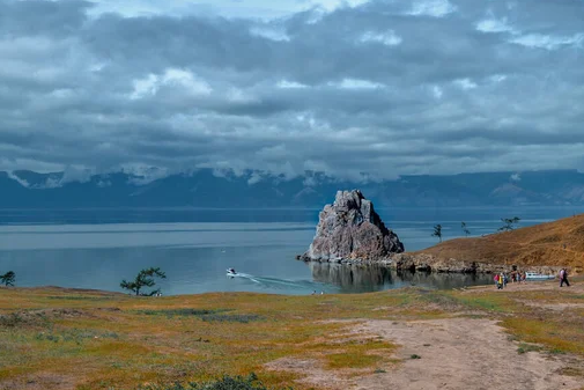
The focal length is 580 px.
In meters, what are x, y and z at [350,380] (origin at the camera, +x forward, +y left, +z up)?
(30.99, -3.13, -9.82)

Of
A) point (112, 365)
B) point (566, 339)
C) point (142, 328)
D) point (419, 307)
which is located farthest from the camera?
point (419, 307)

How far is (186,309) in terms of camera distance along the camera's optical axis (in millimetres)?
71166

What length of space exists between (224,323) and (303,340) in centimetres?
1428

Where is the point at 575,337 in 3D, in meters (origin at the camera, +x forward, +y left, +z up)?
(43.03, -20.83, -10.47)

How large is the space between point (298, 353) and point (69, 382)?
14.7 metres

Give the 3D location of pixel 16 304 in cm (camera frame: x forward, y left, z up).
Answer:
(7086, 3341, -1336)

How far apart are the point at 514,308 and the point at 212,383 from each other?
137ft

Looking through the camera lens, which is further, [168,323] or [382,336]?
[168,323]

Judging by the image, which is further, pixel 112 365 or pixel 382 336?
pixel 382 336

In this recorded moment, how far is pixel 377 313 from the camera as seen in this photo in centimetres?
6498

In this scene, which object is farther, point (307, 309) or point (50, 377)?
point (307, 309)

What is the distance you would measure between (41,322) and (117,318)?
9559 millimetres

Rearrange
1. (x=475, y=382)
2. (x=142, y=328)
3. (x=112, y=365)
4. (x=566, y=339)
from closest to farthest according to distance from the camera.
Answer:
(x=475, y=382), (x=112, y=365), (x=566, y=339), (x=142, y=328)

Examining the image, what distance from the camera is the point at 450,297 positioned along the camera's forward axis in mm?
70828

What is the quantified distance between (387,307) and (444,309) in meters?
9.19

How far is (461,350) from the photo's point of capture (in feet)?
124

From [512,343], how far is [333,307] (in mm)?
34431

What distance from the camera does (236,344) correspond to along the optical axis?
1777 inches

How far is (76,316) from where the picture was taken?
54.4 meters

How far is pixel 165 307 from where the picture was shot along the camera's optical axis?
256 ft

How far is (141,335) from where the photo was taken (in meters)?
49.0

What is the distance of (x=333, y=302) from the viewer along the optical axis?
7884cm
